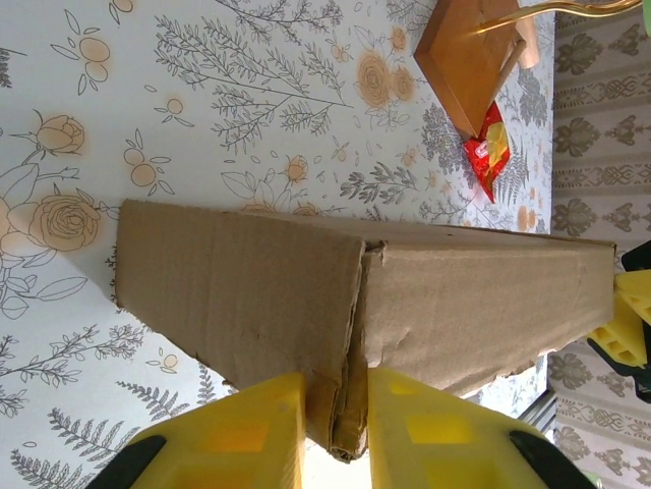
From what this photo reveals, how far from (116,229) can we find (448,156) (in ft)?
1.106

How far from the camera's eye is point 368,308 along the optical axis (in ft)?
0.297

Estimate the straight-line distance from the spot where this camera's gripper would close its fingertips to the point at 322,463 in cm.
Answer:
25.5

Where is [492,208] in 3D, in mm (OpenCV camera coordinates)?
(211, -47, 509)

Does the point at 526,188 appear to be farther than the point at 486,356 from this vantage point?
Yes

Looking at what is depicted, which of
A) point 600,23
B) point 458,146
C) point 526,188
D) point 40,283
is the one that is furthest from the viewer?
point 600,23

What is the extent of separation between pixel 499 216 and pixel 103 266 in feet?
1.563

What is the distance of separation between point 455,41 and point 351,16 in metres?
0.137

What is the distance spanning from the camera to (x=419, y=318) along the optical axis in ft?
0.350

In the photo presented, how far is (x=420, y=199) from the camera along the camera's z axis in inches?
15.37

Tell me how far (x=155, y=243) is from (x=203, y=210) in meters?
0.042

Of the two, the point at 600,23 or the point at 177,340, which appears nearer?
the point at 177,340

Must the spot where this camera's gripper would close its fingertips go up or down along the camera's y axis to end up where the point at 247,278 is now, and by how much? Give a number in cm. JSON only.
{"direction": "up", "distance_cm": 2.4}

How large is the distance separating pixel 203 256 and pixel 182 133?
111 millimetres

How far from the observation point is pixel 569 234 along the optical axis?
0.698 metres

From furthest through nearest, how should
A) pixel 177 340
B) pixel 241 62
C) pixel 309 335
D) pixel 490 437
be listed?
pixel 241 62 > pixel 177 340 > pixel 309 335 > pixel 490 437

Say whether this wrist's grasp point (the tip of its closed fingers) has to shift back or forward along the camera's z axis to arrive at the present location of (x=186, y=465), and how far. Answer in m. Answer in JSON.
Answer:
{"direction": "back", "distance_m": 0.036}

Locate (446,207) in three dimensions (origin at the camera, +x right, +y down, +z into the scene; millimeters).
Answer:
(126, -41, 425)

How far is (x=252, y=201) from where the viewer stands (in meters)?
0.254

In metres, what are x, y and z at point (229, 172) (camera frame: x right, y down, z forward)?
(-0.061, -0.044, 0.241)

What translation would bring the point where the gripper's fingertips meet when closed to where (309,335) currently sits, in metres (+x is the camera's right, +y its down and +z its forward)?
(-0.007, -0.012, 0.005)

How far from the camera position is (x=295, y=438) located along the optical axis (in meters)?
0.068

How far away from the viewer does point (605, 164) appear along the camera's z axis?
2.152 feet

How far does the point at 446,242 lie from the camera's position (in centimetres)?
11.9

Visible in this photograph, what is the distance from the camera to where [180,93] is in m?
0.218

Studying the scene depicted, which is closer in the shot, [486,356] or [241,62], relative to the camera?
[486,356]

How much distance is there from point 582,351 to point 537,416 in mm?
140
